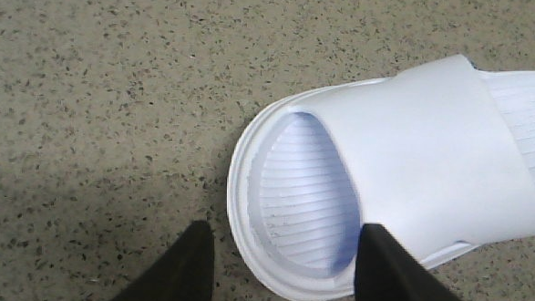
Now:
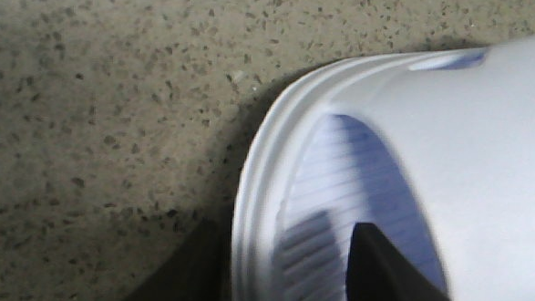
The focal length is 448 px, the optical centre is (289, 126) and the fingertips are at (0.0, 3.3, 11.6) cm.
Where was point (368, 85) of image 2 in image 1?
[317, 94]
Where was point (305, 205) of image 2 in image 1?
[277, 165]
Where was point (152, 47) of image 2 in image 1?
[191, 87]
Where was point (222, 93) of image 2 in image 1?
[234, 111]
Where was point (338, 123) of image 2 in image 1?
[300, 118]
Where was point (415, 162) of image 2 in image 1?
[338, 130]
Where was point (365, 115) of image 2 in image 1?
[311, 109]
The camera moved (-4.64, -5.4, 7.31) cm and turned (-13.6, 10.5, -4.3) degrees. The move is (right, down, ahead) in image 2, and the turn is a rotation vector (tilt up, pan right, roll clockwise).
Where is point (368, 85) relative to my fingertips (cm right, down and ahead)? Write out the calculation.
Match in image 1: (317, 94)
Lens distortion: small
With the camera's turn undone = (317, 94) rotated by (13.6, -10.5, 4.3) degrees = (240, -18)
Parallax in x = 240 − 368 = -128 px
Pixels from centre = 240 − 289 = -49 px
Depth = (focal length × move right − pixels from centre × move ahead) ÷ parallax = (448 × (-4.64) − (-49) × 7.31) ÷ (-128) = (-2078.72 − (-358.19)) ÷ (-128) = -1720.53 ÷ (-128) = 13.4 cm
Right of the camera = (x − centre x) × depth ÷ focal length = (368 − 289) × 13.4 ÷ 448 = 2.4 cm
Down from the camera = (y − centre y) × depth ÷ focal length = (85 − 126) × 13.4 ÷ 448 = -1.2 cm
Offset = (right, down, depth) − fingertips = (2.4, -1.2, 13.4) − (0.0, 3.3, 11.6) = (2.4, -4.5, 1.8) cm
Is that point where the fingertips would close? no
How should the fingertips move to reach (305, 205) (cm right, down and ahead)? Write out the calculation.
Match in image 1: (277, 165)
Lens distortion: small
With the camera's turn undone = (277, 165) rotated by (13.6, -10.5, 4.3) degrees = (194, 53)
Parallax in y = 53 − 205 = -152 px
Pixels from centre = 53 − 126 = -73 px
Depth = (focal length × move down − pixels from centre × move ahead) ÷ parallax = (448 × (-5.4) − (-73) × 7.31) ÷ (-152) = (-2419.2 − (-533.63)) ÷ (-152) = -1885.57 ÷ (-152) = 12.4 cm
Right of the camera = (x − centre x) × depth ÷ focal length = (305 − 289) × 12.4 ÷ 448 = 0.4 cm
Down from the camera = (y − centre y) × depth ÷ focal length = (205 − 126) × 12.4 ÷ 448 = 2.2 cm
Offset = (right, down, depth) − fingertips = (0.4, 2.2, 12.4) − (0.0, 3.3, 11.6) = (0.4, -1.1, 0.8) cm
Is that point where the fingertips would close? maybe
